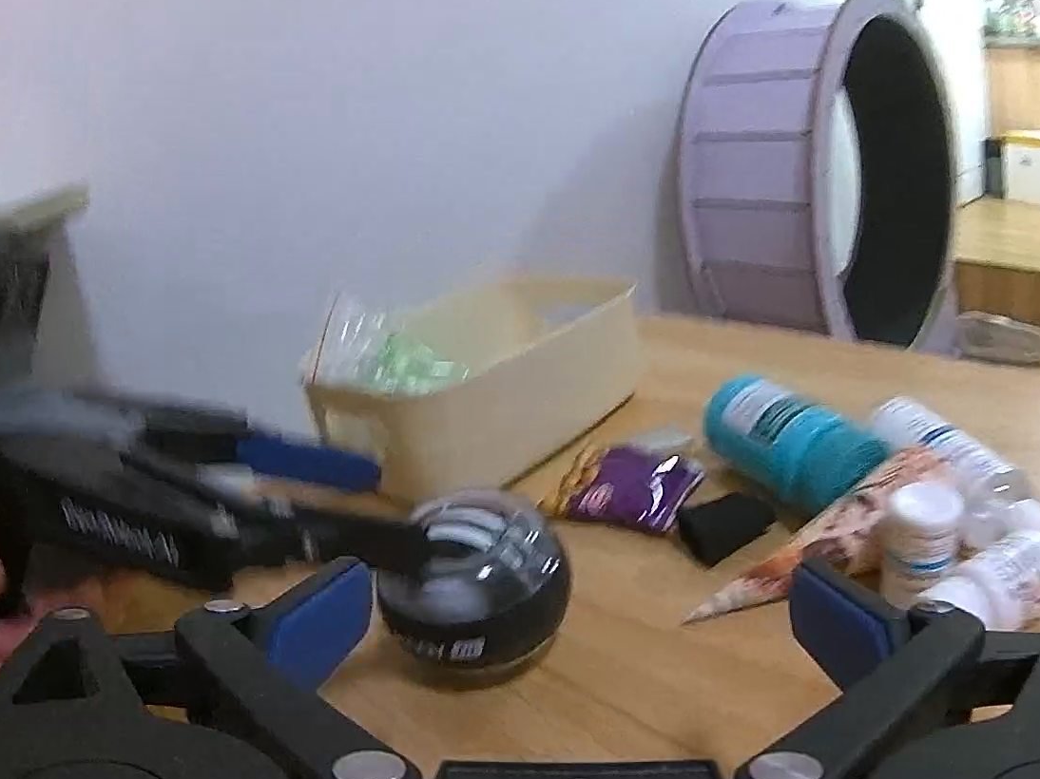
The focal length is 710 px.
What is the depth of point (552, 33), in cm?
109.6
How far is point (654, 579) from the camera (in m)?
0.29
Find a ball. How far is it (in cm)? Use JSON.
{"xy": [485, 613], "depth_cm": 22.6}
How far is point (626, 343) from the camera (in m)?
0.44
